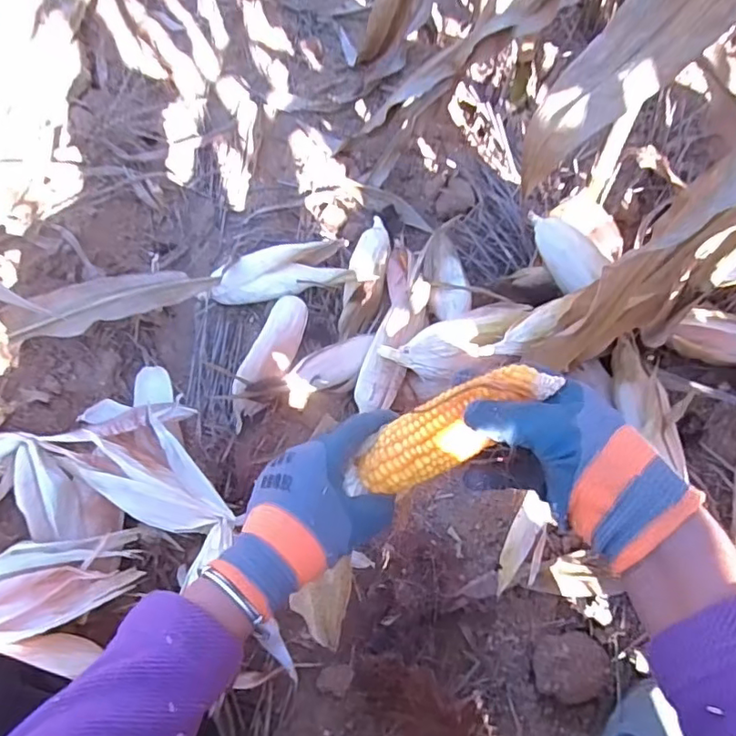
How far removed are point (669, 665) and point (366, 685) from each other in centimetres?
46.6

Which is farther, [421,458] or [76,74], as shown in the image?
[76,74]

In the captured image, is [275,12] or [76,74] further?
[275,12]

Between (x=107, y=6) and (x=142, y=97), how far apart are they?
34.7 cm

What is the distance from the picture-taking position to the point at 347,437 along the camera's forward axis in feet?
1.247

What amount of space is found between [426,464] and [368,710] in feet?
1.540

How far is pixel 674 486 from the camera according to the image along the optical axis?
0.988ft

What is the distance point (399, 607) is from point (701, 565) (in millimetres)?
469

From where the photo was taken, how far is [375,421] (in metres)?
0.388

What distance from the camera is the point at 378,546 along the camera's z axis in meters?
0.739

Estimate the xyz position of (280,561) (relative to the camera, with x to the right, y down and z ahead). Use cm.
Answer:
(-5.4, 12.0, 34.5)

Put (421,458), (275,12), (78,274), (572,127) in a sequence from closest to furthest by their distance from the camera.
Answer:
(421,458), (572,127), (78,274), (275,12)

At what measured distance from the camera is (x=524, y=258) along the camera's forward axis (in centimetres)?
89.7

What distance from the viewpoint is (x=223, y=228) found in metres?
0.982

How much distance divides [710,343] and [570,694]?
48.3cm

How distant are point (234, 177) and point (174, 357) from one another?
368 millimetres

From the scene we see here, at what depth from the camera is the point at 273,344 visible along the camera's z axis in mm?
797

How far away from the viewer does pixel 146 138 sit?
1060 millimetres

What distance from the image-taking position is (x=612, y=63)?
49.4cm

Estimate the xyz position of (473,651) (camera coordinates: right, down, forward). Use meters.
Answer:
(0.131, 0.353, 0.693)

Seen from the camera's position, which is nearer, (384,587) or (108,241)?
(384,587)

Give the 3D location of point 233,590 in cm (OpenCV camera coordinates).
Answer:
(-7.9, 13.1, 32.9)

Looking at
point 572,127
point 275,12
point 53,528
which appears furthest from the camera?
point 275,12
